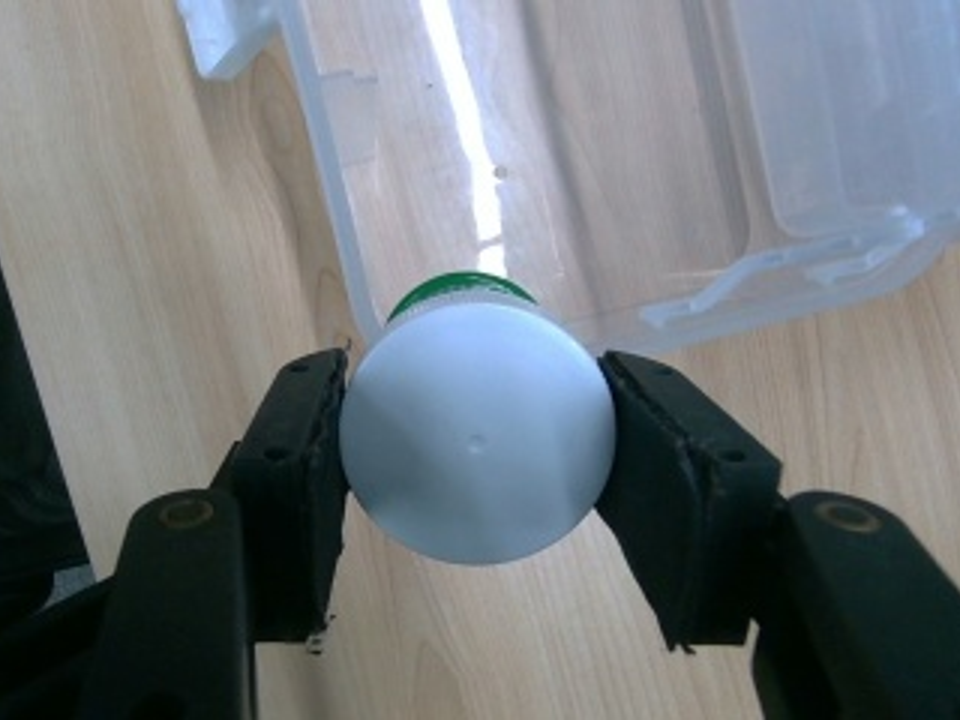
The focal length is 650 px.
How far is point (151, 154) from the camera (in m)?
0.278
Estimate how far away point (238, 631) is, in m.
0.054
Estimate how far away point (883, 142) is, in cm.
29.6
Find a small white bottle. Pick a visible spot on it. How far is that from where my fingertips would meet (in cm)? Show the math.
Where the fingertips would meet: pixel (467, 397), depth: about 11.2 cm
Small white bottle: pixel (478, 451), depth: about 9.0 cm
Forward = object depth - fingertip depth = 9.0 - 11.2 = -2.2 cm
Right of the fingertips: about 0.0 cm
Down from the fingertips: about 0.6 cm
Straight-line distance = sqrt(forward^2 + right^2 + down^2) = sqrt((-2.2)^2 + 0.0^2 + 0.6^2) = 2.3 cm
